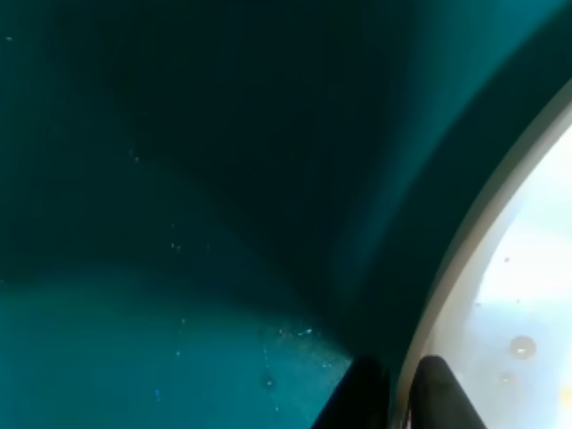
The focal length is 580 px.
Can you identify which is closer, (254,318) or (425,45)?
(425,45)

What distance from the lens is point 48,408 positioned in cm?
11.0

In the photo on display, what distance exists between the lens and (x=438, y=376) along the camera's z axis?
0.269ft

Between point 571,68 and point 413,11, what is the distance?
0.083ft

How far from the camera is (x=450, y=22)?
0.076 metres

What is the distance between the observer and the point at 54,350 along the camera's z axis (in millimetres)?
104

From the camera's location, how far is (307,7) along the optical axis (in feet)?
0.250

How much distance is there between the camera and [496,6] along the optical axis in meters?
0.074

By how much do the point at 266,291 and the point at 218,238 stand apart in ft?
0.040

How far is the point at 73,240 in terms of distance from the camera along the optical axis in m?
0.094

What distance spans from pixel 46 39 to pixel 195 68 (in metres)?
0.019

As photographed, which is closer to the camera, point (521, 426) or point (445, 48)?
point (445, 48)

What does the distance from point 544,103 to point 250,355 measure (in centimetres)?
6.4

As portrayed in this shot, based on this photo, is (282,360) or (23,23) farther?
(282,360)

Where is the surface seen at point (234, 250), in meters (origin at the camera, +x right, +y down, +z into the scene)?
(-0.007, 0.006, 0.093)

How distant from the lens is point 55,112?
0.085 meters

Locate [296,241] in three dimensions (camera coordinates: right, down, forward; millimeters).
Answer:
(2, 4, 92)

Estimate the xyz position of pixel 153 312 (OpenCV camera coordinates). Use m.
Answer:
(-0.021, 0.016, 0.099)

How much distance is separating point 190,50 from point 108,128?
0.054ft

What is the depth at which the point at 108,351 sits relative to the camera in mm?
103

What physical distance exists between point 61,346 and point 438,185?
0.067m
